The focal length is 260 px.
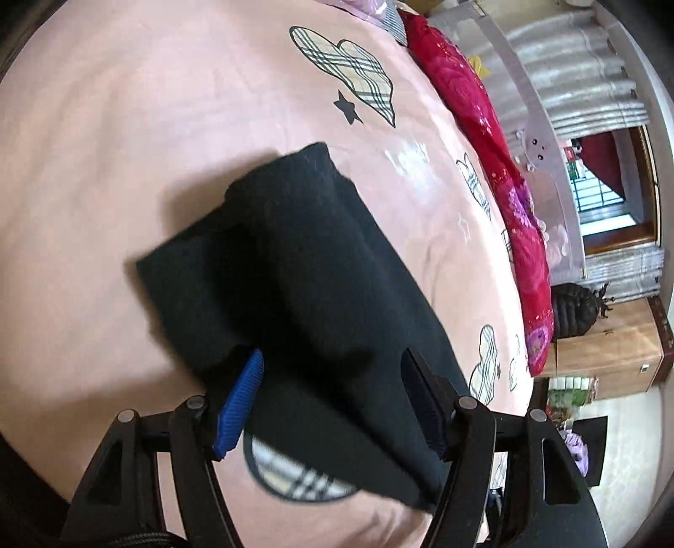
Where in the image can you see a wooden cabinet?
(607, 350)

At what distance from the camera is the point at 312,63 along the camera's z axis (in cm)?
24.7

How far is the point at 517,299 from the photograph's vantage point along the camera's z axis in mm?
869

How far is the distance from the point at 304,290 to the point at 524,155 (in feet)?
6.012

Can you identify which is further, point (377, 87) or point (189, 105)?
point (377, 87)

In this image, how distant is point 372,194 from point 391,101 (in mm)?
252

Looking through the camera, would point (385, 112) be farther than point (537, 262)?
No

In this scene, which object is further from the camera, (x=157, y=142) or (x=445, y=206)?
(x=445, y=206)

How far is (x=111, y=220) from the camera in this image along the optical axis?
105 mm

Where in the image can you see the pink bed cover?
[127, 127]

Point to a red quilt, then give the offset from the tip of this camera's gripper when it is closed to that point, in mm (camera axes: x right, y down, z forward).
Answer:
(497,160), offset (589, -476, 580)

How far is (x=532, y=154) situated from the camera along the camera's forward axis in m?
1.132

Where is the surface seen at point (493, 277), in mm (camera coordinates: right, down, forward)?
(442, -21, 616)

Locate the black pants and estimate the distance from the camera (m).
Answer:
(320, 304), 0.143 m

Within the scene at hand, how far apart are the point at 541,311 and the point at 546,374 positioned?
1.570 m

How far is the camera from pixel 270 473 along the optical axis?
147 mm

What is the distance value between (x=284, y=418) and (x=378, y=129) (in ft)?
1.187

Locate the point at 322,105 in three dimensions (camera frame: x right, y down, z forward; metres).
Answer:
(-0.011, -0.203, 0.244)

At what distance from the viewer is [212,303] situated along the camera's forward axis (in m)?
0.136

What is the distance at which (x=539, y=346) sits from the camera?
95.0cm

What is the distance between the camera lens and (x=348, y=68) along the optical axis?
303 millimetres
